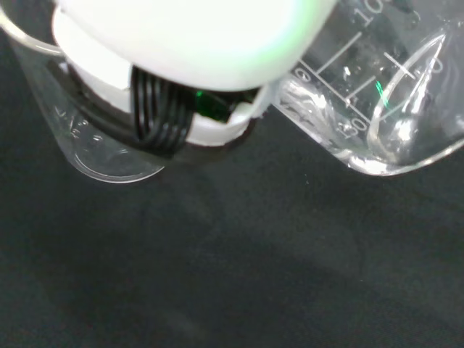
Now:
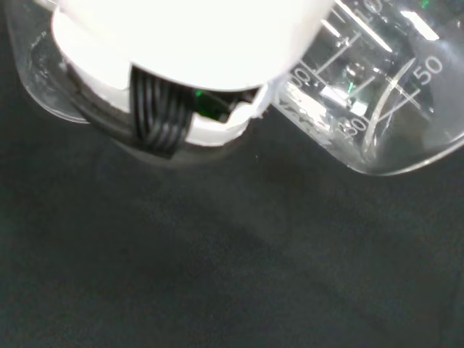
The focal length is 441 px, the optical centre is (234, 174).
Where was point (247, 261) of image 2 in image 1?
[320, 295]
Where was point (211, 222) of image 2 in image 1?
[271, 259]
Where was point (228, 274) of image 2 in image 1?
[300, 313]
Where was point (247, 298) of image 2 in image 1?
[329, 338]
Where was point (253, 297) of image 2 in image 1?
[336, 336]
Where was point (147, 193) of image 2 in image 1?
[198, 239]
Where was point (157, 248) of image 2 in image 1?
[217, 295]
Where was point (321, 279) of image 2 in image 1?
[413, 304]
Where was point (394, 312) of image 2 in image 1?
out of view
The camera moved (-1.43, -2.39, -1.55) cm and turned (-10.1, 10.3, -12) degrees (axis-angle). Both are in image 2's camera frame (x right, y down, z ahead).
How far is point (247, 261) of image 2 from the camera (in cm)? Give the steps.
In image 1: (320, 295)
Lens distortion: small
Corrected for the turn = (320, 295) rotated by (10.1, -10.3, 12) degrees = (221, 220)
Shift in y = 220 - 261 = -41 px
Pixels from centre = 220 - 174 = 46 px
Depth = (focal length * move down - pixels from centre * move ahead) / shift = (441 * (-2.39) - 46 * (-1.55)) / (-41) = (-1053.99 - (-71.3)) / (-41) = -982.69 / (-41) = 24.0 cm
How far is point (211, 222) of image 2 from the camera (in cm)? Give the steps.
In image 1: (271, 259)
Lens distortion: small
Corrected for the turn = (271, 259) rotated by (10.1, -10.3, 12) degrees = (182, 178)
Shift in y = 178 - 222 = -44 px
Pixels from centre = 178 - 174 = 4 px
Depth = (focal length * move down - pixels from centre * move ahead) / shift = (441 * (-2.39) - 4 * (-1.55)) / (-44) = (-1053.99 - (-6.2)) / (-44) = -1047.79 / (-44) = 23.8 cm
